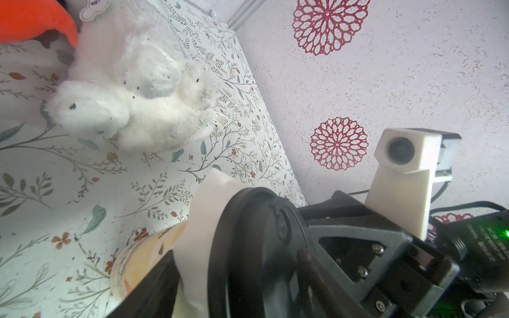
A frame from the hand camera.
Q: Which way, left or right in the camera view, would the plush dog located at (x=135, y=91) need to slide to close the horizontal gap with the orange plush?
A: Left.
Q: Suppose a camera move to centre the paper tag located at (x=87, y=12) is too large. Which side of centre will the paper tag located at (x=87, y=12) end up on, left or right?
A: Right.
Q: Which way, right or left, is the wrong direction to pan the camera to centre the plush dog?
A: Right.
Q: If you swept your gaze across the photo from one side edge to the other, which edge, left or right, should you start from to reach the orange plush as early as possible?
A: Left.
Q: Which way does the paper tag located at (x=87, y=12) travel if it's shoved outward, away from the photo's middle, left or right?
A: Left.
